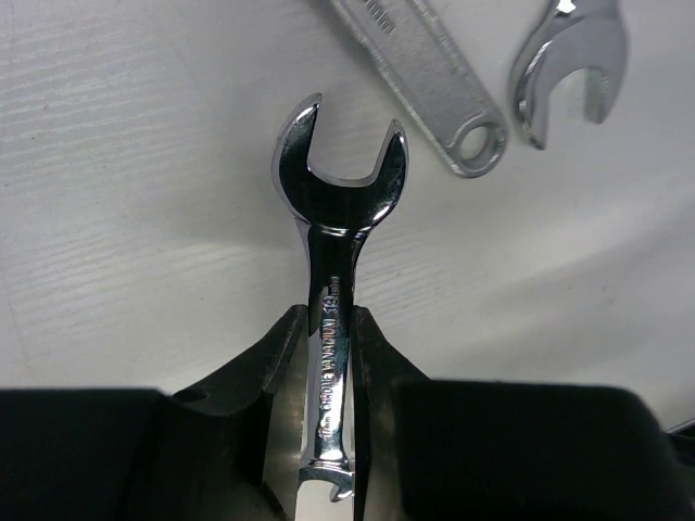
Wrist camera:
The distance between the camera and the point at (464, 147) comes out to 16.4 cm.
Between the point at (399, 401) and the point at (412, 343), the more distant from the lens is the point at (412, 343).
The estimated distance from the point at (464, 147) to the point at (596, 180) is 8.0 cm.
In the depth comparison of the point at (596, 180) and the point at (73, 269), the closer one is the point at (73, 269).
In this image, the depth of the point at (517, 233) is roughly 20.0 cm.
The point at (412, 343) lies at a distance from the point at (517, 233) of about 7.5 cm.
